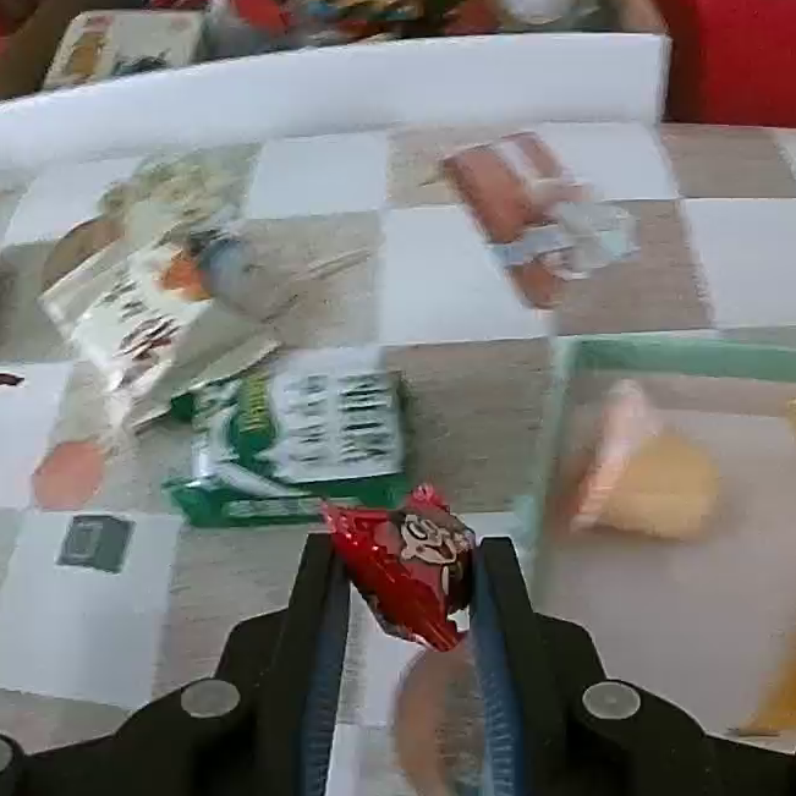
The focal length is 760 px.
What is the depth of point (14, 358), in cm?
28.7
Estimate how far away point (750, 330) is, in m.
0.26
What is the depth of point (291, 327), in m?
0.28
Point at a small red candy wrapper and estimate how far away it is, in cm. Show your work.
Position in the image: (402, 559)
Edge pixels: (396, 509), (422, 642)
Size in the image = sqrt((422 - 396)^2 + (642 - 509)^2) = 136 px
True size ≈ 2.2 cm
Depth = focal length * true size / size in the image = 760 * 2.2 / 136 = 12.3 cm
